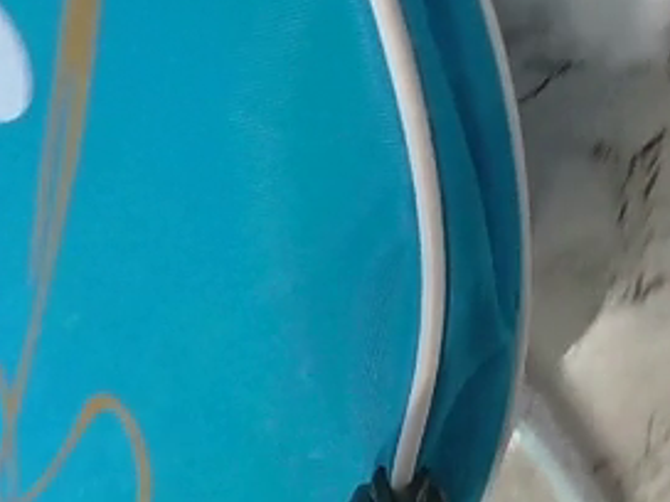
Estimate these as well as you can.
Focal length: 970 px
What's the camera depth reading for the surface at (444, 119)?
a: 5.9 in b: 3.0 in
a
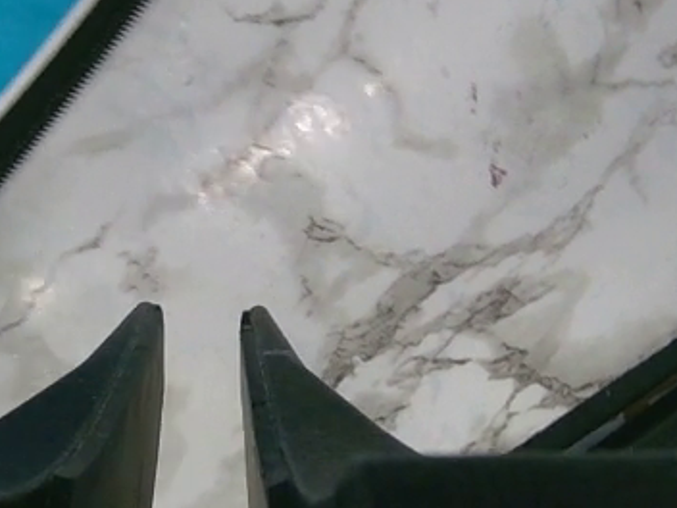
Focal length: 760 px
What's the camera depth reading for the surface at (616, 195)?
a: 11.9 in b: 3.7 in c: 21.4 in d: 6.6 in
a
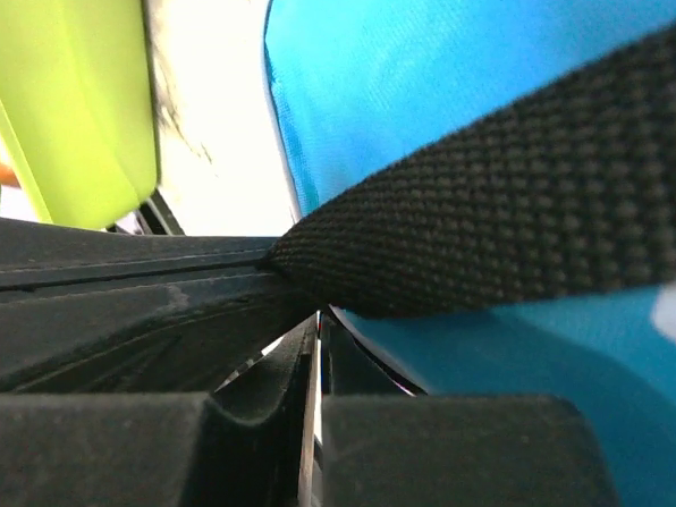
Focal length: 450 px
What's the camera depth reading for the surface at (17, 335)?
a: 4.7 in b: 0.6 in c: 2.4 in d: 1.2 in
c
